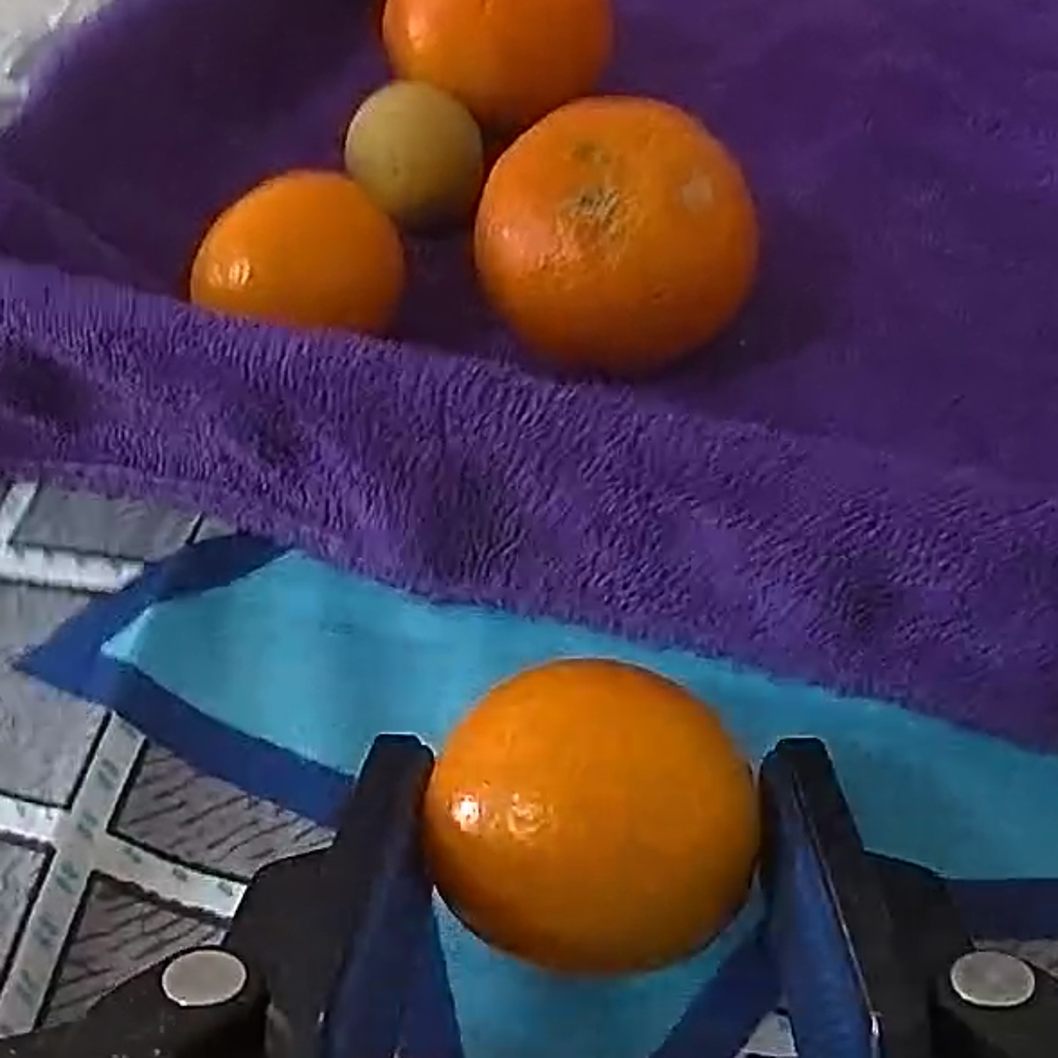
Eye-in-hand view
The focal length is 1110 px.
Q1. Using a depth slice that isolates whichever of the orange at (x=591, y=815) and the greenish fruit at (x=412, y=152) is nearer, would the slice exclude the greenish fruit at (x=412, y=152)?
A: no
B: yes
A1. B

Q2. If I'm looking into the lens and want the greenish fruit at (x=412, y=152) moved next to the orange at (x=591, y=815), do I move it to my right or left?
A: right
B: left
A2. B

